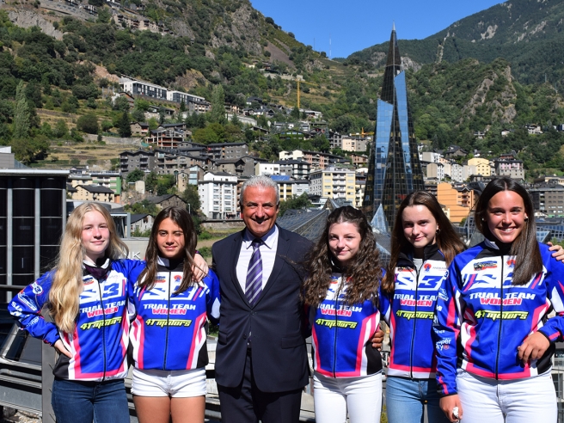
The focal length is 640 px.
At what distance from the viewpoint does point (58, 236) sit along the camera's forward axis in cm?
2232

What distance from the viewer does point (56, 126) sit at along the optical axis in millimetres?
69368

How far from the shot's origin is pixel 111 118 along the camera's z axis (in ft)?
251

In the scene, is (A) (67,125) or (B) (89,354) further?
(A) (67,125)

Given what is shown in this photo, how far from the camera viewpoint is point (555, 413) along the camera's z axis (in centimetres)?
246

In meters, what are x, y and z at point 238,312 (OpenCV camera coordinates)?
(-0.20, 0.47, 2.96)

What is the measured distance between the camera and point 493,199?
264 centimetres

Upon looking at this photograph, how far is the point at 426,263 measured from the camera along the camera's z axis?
2.91 metres

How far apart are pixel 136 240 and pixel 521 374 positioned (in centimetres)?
2323

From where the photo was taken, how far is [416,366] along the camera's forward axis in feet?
9.22

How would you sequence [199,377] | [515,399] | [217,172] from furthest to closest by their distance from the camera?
[217,172] > [199,377] > [515,399]

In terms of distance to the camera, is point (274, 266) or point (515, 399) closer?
point (515, 399)

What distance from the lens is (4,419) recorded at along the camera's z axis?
15.4ft

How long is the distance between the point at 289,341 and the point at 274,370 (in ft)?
0.48

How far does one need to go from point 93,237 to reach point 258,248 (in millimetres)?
769

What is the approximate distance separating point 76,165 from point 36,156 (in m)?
3.97

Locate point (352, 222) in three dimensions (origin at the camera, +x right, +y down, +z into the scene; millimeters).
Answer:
(320, 49, 2912)

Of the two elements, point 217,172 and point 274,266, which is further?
point 217,172

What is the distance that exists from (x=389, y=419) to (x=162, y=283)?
3.95ft

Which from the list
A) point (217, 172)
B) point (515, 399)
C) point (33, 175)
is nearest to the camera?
point (515, 399)

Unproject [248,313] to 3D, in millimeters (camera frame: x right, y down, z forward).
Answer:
(-156, 468, 2942)

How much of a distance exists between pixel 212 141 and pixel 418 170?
148ft

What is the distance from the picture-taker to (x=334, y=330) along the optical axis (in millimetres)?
2882
